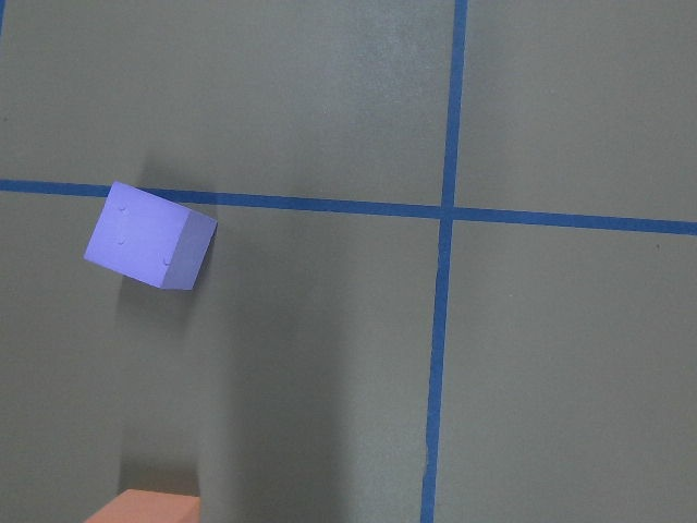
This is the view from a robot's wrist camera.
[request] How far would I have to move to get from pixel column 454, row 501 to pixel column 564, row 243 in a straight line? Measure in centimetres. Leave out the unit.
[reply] 21.9
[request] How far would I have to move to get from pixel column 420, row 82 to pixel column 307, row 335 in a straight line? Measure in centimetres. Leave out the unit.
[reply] 22.7
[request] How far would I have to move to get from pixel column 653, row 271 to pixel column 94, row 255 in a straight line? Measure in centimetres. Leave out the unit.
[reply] 42.2
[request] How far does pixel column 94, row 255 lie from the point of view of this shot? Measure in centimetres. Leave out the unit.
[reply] 35.7
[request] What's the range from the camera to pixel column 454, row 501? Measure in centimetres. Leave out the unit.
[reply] 38.9
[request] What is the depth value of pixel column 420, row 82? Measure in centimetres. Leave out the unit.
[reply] 41.4
